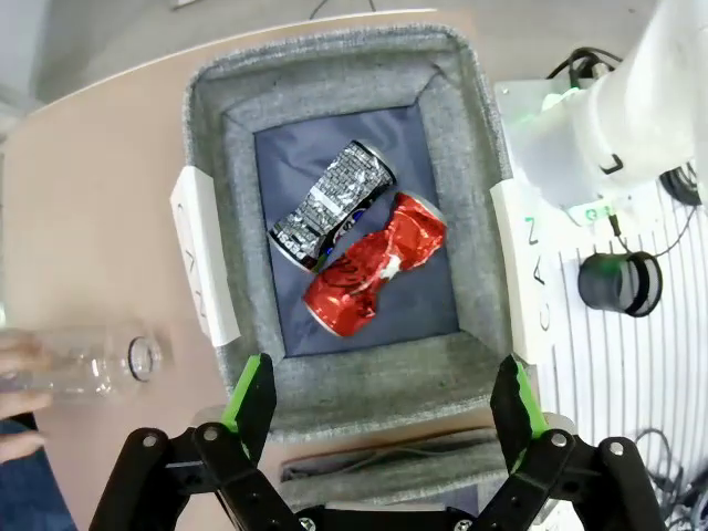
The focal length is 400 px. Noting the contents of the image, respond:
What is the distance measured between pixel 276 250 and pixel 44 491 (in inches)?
19.11

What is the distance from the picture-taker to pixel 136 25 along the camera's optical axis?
123.5 cm

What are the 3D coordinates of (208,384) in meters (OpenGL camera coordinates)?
(-0.142, -0.110, -0.365)

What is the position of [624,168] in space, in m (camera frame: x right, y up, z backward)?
(0.262, 0.100, -0.318)

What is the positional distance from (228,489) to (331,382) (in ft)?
0.857

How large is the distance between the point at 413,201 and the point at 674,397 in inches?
22.87

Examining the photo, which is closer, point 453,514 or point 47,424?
point 453,514

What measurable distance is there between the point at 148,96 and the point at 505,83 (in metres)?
0.448

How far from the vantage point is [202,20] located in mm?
1229

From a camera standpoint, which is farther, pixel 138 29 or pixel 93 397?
pixel 138 29

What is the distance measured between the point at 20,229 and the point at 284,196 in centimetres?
34.8

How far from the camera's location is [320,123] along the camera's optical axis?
351 mm

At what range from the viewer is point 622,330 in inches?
19.47

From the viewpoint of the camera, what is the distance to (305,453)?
0.363 m

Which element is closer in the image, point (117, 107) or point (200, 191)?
point (200, 191)

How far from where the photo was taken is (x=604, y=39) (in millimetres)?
1125

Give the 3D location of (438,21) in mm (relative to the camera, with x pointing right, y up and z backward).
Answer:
(88, 259, -354)

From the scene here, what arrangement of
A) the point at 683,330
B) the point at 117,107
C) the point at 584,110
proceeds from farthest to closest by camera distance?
the point at 683,330, the point at 117,107, the point at 584,110

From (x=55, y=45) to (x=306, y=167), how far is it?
183.2cm

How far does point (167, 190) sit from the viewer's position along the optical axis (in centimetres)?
36.4

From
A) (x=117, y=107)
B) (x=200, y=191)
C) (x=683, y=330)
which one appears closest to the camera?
(x=200, y=191)

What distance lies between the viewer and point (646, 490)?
67 millimetres

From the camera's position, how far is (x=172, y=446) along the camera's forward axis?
0.094 meters
